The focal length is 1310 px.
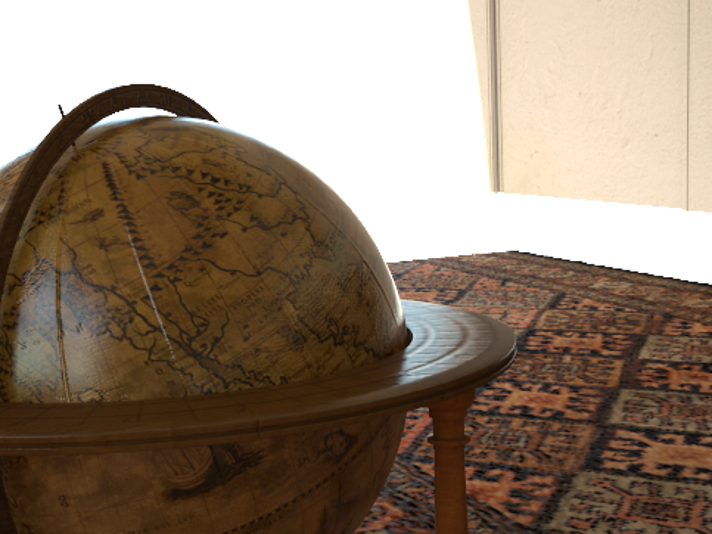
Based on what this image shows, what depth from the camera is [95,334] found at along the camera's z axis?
74.4 inches

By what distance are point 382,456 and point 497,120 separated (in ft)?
57.9

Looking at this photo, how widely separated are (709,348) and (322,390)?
5473 millimetres

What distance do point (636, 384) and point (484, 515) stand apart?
211 centimetres

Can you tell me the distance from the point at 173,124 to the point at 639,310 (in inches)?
257

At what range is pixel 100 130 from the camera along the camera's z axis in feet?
7.06

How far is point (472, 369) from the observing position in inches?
78.9

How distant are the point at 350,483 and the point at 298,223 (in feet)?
1.39

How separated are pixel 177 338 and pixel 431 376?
1.25ft

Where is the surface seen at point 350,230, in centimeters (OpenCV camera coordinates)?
(-1, -6, 218)

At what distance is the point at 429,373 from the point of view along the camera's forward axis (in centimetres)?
197

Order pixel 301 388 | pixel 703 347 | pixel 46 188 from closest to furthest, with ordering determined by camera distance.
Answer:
pixel 301 388 < pixel 46 188 < pixel 703 347

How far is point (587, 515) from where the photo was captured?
14.1 feet

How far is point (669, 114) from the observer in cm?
1556

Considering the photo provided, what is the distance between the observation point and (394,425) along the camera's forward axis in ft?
7.17

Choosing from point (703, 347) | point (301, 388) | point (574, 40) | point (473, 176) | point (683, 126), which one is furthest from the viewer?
point (473, 176)

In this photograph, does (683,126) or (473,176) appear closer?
(683,126)

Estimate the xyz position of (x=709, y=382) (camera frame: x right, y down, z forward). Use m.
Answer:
(1.64, 0.54, 6.18)

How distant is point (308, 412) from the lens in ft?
5.81

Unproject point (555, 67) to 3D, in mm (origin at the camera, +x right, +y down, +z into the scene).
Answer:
(2629, -2635, 17898)

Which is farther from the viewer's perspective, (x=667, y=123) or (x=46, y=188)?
(x=667, y=123)

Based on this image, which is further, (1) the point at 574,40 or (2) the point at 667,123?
(1) the point at 574,40

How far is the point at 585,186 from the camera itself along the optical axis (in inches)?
685
